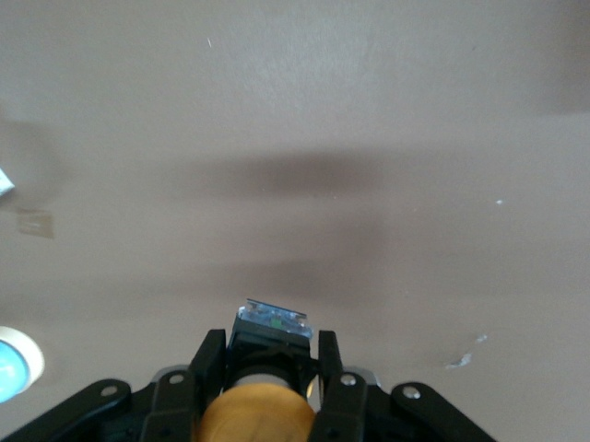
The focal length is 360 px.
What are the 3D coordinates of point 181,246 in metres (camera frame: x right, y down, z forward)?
(-0.092, 0.019, 0.281)

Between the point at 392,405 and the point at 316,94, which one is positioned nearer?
the point at 392,405

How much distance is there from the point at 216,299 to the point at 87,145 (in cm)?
15.3

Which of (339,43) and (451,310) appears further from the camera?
(451,310)

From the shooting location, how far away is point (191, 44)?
238 millimetres

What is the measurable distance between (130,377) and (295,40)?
313 millimetres

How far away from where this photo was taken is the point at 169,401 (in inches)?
4.14

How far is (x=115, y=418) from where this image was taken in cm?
10.3

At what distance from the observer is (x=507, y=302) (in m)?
0.28

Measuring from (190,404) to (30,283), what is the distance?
27.5 cm

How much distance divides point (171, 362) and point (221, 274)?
0.10 m

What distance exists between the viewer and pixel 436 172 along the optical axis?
254mm

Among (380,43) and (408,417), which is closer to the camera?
(408,417)

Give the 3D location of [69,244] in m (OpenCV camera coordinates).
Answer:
(-0.184, 0.018, 0.286)

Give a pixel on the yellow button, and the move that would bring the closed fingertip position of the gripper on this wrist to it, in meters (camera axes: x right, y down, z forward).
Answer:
(256, 416), offset (-0.002, 0.002, -0.052)

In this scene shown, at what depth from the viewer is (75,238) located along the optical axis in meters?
0.28

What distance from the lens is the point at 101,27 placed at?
23.7cm

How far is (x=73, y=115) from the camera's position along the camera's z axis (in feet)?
0.84
